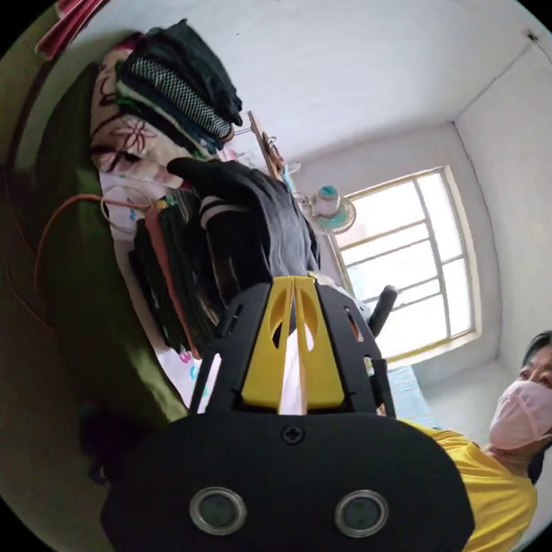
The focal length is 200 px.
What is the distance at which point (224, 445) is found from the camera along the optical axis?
4.3 cm

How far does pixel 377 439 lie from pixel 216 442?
4.5 cm

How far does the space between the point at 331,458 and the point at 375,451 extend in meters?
0.013

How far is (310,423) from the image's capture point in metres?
0.048

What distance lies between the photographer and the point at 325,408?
0.059 metres

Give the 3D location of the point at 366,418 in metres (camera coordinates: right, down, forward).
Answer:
(0.026, 0.042, 0.047)

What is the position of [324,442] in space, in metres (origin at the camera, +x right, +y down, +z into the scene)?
(0.013, 0.045, 0.043)

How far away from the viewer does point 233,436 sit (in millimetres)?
45

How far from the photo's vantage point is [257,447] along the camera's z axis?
42 mm

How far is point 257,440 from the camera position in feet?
0.145

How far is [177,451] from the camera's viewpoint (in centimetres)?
4.0

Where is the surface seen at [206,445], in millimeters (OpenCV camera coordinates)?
(-20, 46, 42)

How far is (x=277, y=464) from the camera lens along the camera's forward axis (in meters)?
0.038

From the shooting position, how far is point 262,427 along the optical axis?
0.047m
